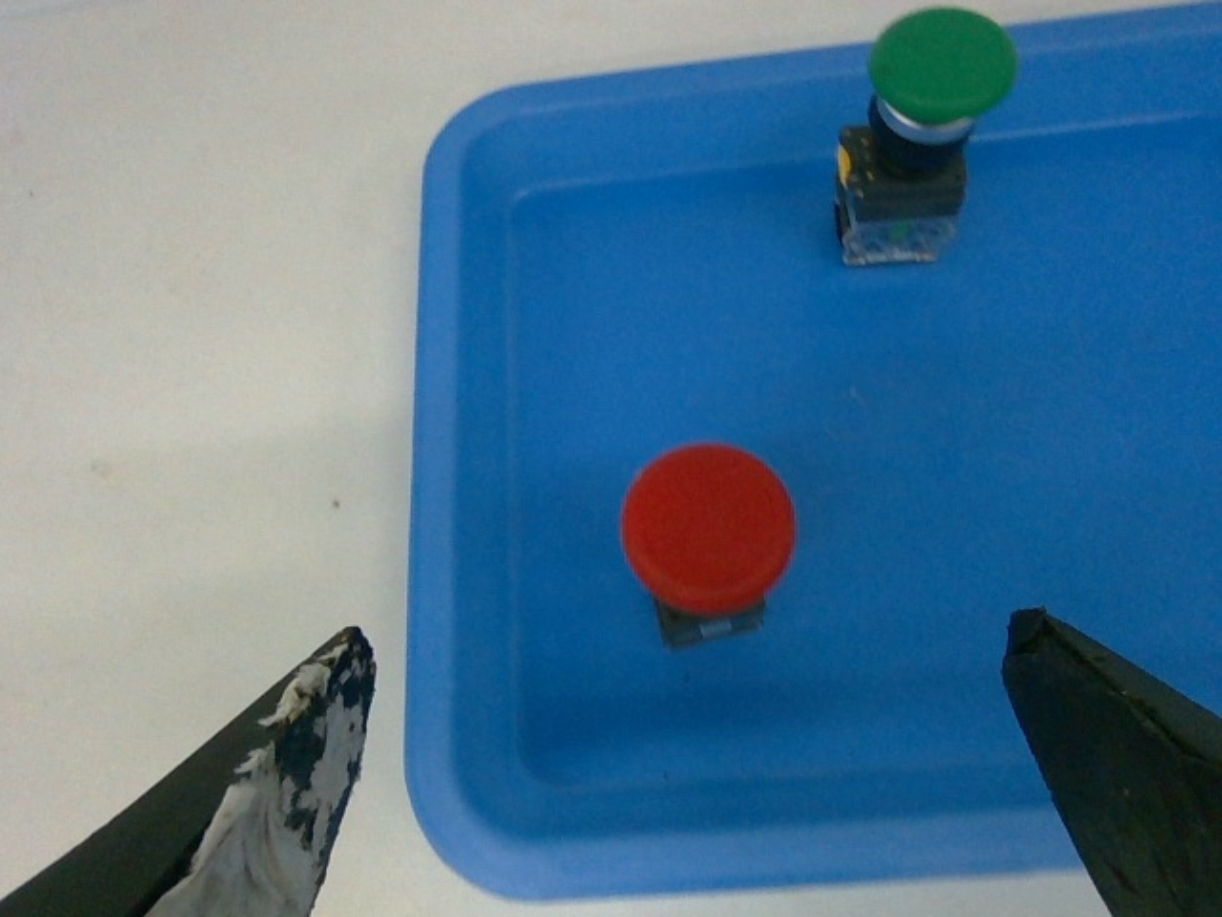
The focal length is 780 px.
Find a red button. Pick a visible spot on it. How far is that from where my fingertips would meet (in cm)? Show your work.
Where the fingertips would meet: at (692, 656), depth ≈ 10.0 cm
Red button: at (707, 526), depth ≈ 16.8 cm
Ahead = object depth - fingertip depth = 16.8 - 10.0 = 6.8 cm
Right of the fingertips ≈ 0.9 cm
Down from the fingertips ≈ -1.3 cm
Distance = sqrt(ahead^2 + right^2 + down^2) = sqrt(6.8^2 + 0.9^2 + (-1.3)^2) = 7.0 cm
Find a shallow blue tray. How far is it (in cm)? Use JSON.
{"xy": [461, 383], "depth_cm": 23.8}
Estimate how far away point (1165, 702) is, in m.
0.08
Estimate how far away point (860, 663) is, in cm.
22.5
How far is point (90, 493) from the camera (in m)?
0.27
